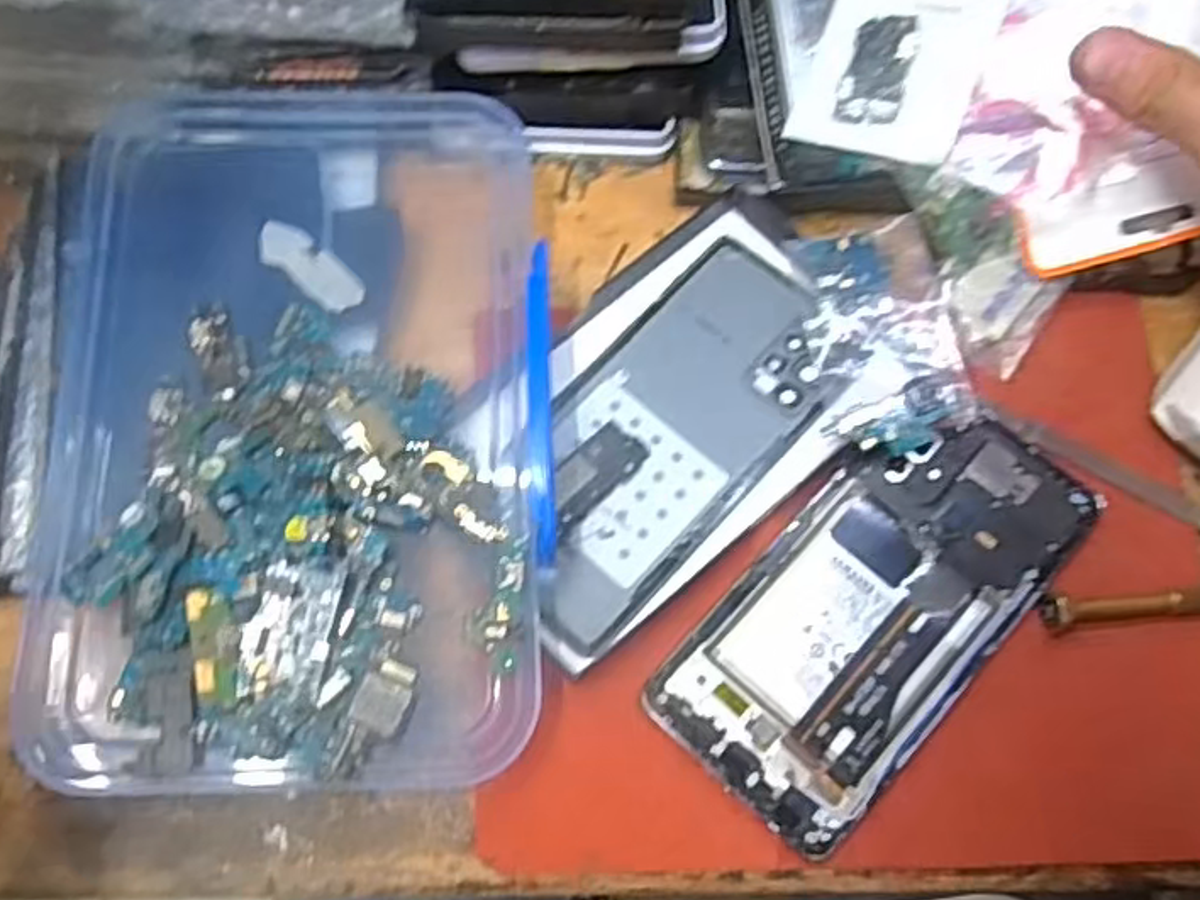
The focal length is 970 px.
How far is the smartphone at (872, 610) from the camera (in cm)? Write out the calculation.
Opposite edges: (1031, 445), (724, 790)
Actual span across the view ≈ 15.6 cm
Span in the image = √((1031 − 724)² + (790 − 445)²) = 462 px
Depth = focal length × actual span / span in the image = 970 × 15.6 / 462 = 32.8 cm
